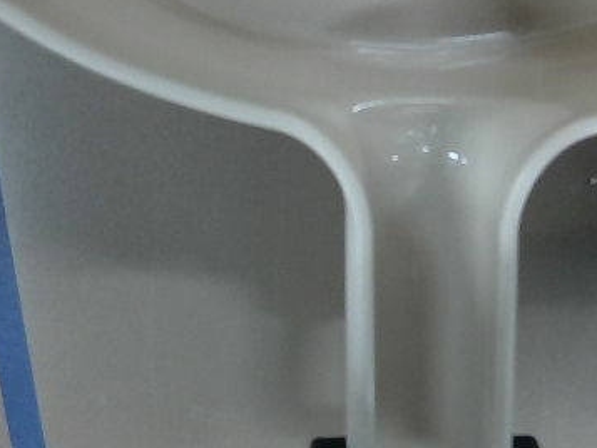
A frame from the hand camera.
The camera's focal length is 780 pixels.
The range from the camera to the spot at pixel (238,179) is 20.7 cm.
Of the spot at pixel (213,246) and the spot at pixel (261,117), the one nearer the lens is the spot at pixel (261,117).
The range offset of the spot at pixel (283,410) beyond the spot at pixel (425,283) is 7.6 cm.
